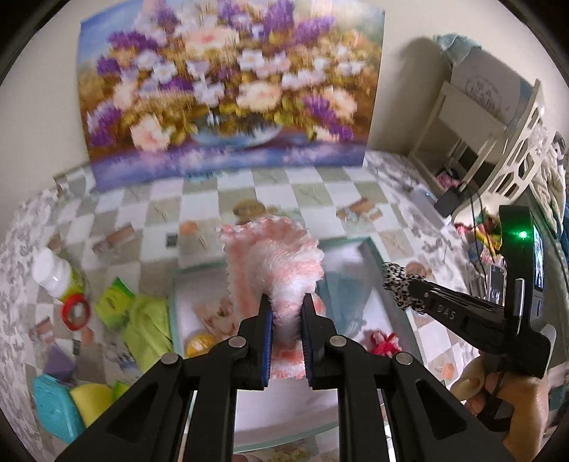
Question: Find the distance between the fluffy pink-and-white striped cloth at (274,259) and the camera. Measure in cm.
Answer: 12

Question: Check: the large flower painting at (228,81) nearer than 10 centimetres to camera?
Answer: no

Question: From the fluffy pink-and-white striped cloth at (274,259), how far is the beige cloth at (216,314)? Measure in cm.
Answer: 16

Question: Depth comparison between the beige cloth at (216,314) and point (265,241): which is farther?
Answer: beige cloth at (216,314)

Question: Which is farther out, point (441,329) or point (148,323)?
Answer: point (441,329)

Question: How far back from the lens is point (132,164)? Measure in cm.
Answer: 33

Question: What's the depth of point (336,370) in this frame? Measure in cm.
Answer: 7

